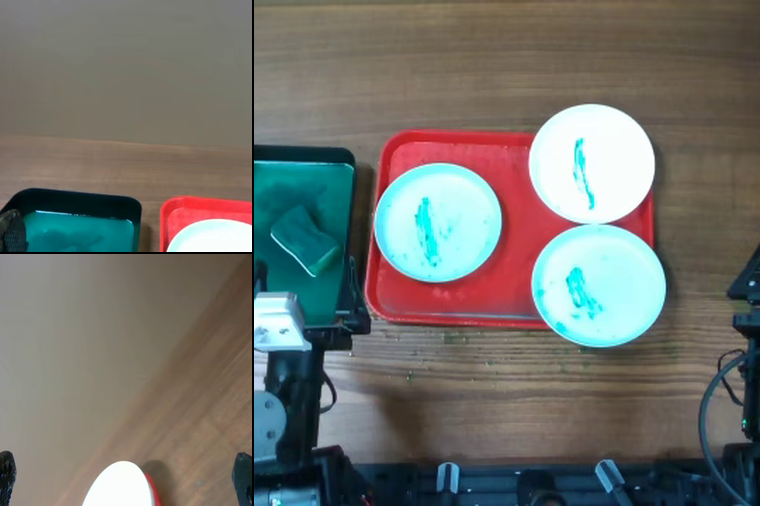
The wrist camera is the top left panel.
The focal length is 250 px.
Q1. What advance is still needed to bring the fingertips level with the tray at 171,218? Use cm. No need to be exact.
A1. approximately 22 cm

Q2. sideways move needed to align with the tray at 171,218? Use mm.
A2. right by 38 mm

